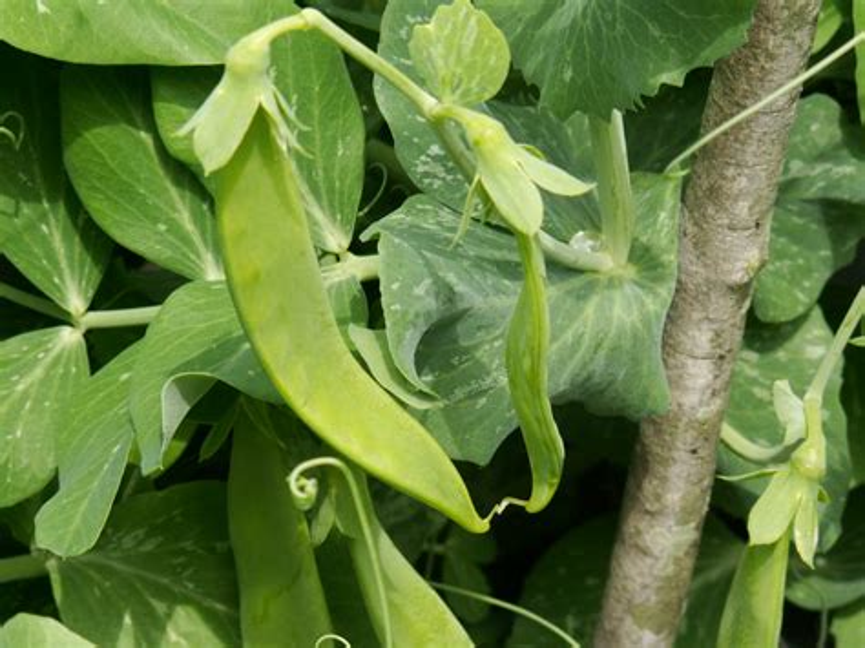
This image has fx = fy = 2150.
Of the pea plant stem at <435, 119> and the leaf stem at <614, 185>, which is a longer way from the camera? leaf stem
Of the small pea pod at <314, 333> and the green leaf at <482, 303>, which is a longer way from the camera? green leaf
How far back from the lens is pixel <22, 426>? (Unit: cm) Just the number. 44.5
